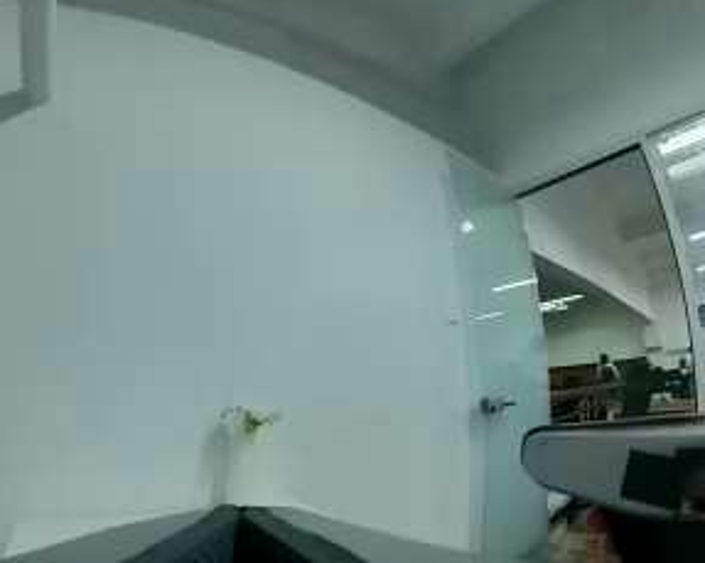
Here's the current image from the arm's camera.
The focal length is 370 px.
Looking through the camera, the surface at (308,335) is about 4.2 feet away.
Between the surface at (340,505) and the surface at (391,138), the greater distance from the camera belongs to the surface at (391,138).
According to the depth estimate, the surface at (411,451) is 4.8 feet from the camera.
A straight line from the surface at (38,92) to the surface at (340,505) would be 5.6 feet long.
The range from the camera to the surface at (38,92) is 2.7 feet.
